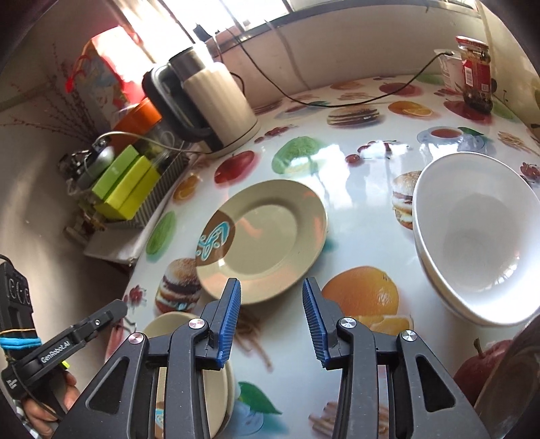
Question: I need the width of the beige plate at (267, 235). Use m.
Answer: 0.144

Question: What's the depth of the kettle at (194, 92) in this frame (m)?
Answer: 0.294

Question: What's the camera depth reading for the beige plate at (267, 235) (m)?
Answer: 0.213

Question: Not the pixel distance, the real one: how far is the kettle at (194, 92) from the beige plate at (267, 235) (m)?
Answer: 0.295

